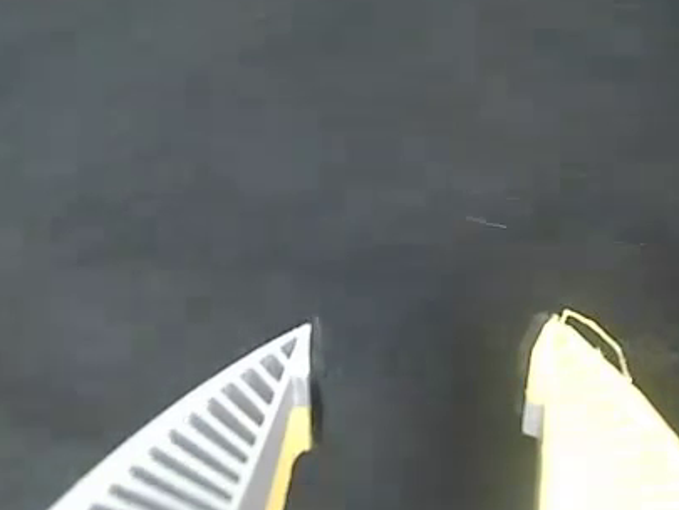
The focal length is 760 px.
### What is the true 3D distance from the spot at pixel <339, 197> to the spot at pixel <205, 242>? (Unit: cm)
Around 3.2 centimeters.

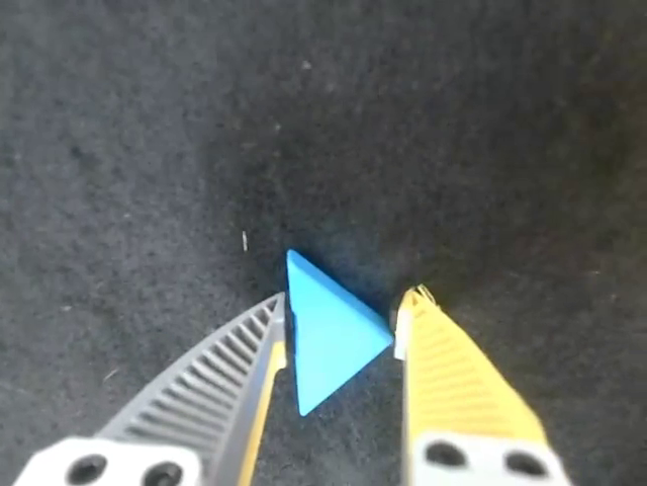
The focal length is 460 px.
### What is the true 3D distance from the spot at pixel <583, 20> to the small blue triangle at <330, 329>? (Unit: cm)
Around 8.0 centimeters.

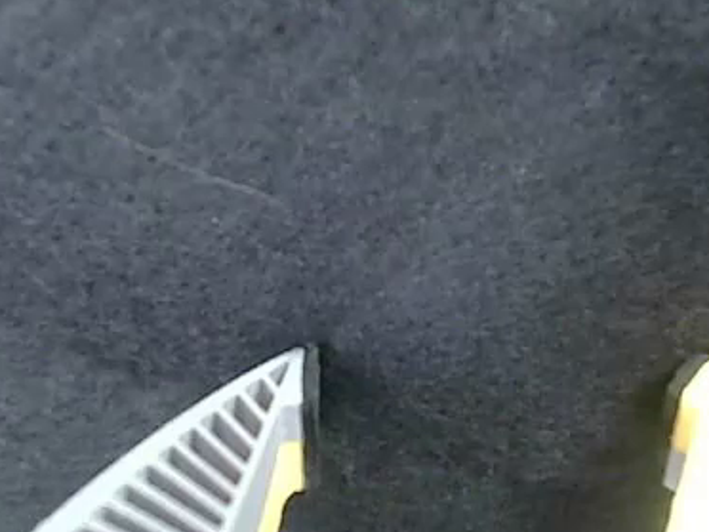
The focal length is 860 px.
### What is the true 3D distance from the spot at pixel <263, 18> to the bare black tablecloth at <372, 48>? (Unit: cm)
Around 1.7 centimeters.

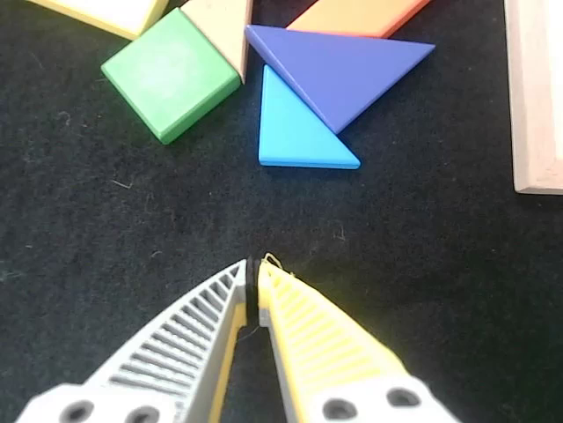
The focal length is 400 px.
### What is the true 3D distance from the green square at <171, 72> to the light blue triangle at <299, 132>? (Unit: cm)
Around 5.1 centimeters.

